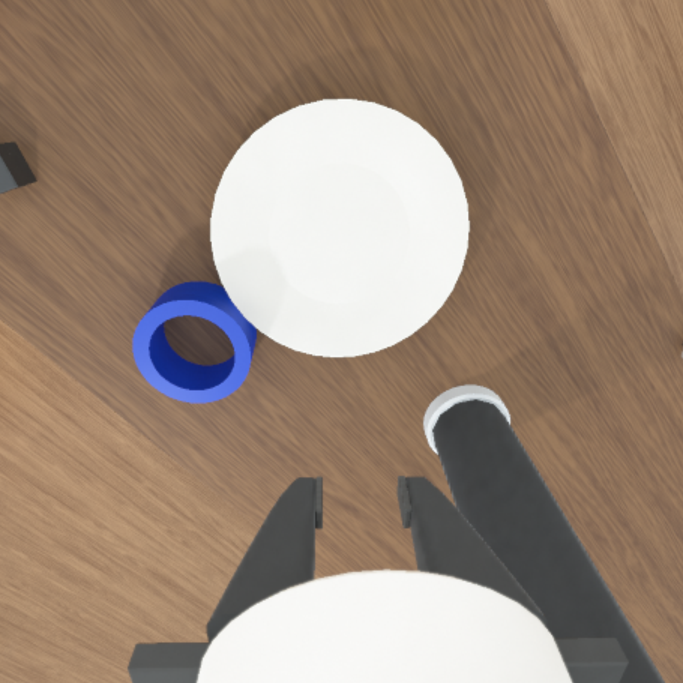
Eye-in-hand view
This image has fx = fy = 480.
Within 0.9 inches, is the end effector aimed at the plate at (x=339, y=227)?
yes
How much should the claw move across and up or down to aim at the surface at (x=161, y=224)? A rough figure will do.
left: 6 inches and up: 0 inches
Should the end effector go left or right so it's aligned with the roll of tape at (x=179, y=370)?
left
